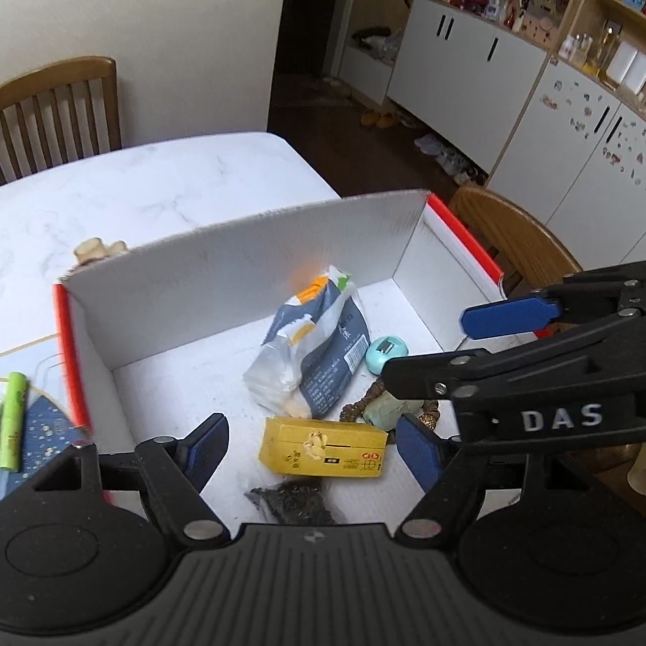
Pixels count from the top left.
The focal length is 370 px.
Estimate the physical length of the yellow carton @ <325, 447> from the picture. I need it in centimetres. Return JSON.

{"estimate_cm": 7.7}

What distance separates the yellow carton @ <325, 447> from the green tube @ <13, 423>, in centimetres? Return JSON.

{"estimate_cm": 23.1}

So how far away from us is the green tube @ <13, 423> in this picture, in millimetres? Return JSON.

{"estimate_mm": 205}

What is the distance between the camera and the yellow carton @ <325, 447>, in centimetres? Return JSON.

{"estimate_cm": 21.7}

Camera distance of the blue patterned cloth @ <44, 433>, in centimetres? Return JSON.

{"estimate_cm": 22.0}

